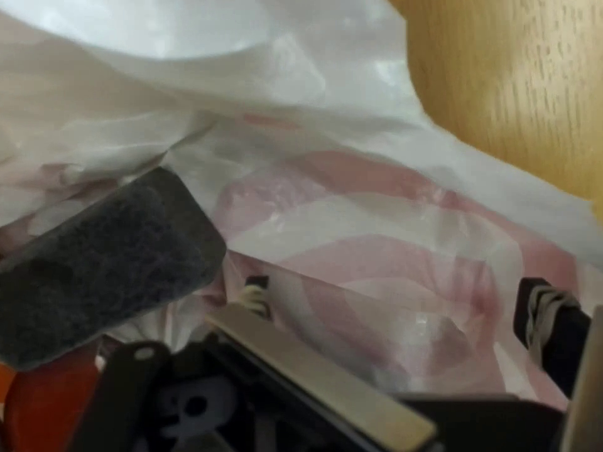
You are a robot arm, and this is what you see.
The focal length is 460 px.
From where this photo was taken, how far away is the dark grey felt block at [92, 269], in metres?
0.19 m or so.
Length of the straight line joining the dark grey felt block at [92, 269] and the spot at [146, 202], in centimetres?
Straight line: 4 cm.
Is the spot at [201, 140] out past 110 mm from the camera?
Yep.
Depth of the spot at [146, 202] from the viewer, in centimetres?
I'd say 18 cm.
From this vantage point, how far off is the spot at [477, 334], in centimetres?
Roughly 23 cm from the viewpoint.
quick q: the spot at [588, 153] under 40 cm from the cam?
Yep.
